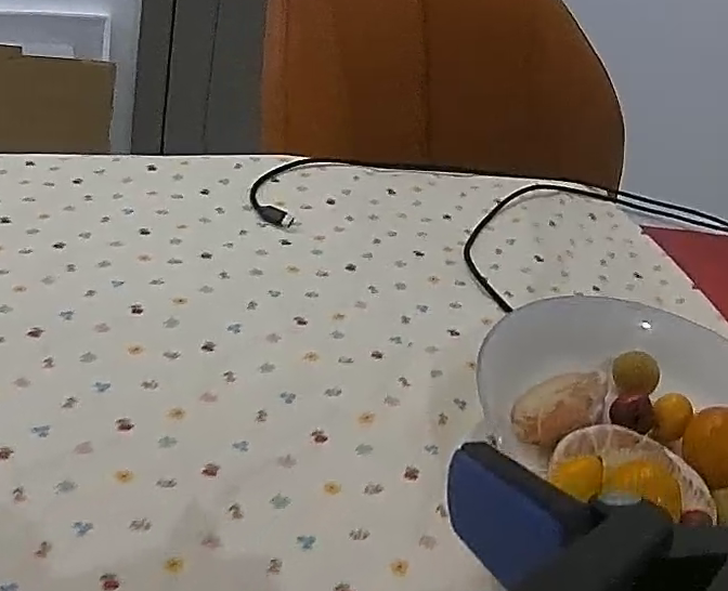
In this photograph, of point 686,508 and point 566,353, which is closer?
point 686,508

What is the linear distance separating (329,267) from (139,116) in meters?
1.35

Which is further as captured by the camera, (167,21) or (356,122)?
(167,21)

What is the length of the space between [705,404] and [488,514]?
0.34m

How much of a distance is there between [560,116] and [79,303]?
1.992ft

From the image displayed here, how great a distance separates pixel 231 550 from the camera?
29.7 centimetres

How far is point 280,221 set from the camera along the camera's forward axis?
52.1 centimetres

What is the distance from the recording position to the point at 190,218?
0.51 metres

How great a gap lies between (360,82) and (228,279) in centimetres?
32.3

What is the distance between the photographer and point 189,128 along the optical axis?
5.749 feet

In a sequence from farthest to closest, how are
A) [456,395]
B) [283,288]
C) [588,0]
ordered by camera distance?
[588,0] > [283,288] > [456,395]

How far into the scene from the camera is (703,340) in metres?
0.44

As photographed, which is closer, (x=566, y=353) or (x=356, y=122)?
(x=566, y=353)

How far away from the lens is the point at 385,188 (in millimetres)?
599

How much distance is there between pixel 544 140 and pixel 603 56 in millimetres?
784

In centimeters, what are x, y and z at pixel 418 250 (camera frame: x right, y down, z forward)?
(3.6, -2.9, 53.1)

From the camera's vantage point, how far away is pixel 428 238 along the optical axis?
1.794ft

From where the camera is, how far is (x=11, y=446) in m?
0.31

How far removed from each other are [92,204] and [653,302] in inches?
15.24

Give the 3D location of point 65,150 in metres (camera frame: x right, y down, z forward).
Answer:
(-0.633, -0.311, 1.625)

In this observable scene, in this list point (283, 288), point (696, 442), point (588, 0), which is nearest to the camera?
point (696, 442)

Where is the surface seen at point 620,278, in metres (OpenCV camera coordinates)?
(0.186, -0.010, 0.562)

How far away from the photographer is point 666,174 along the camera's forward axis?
135.0cm
